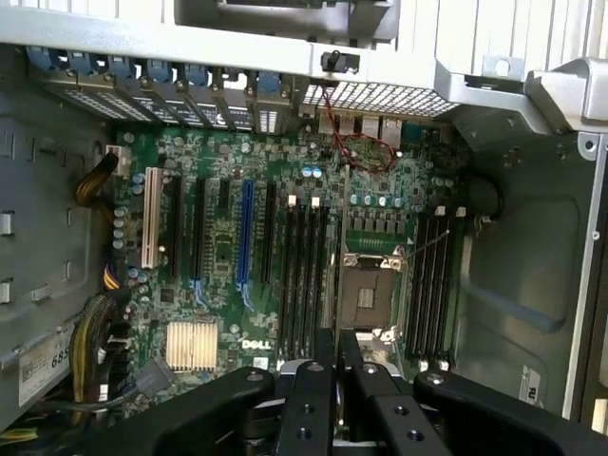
closest to cam between point column 270, row 259 and point column 540, row 129?
=> Point column 540, row 129
The socket at column 369, row 297 is how far from the camera?
=> 13.9 inches
Where along the depth axis is point column 382, row 301, counting from the camera?
=> 14.0 inches
For the log: distance between point column 106, row 116 and the socket at column 369, row 297?
=> 10.8 inches
Which of point column 574, row 276 and point column 121, row 139 is at the front, depth-wise?
=> Point column 574, row 276
Is it the case that point column 106, row 116 is closer to the camera than point column 545, row 193? Yes or no?
=> No
Length of the straight line joining point column 574, row 276 and point column 545, row 193?
=> 2.5 inches
How far does point column 382, row 301 sit from point column 540, row 129?
=> 7.7 inches
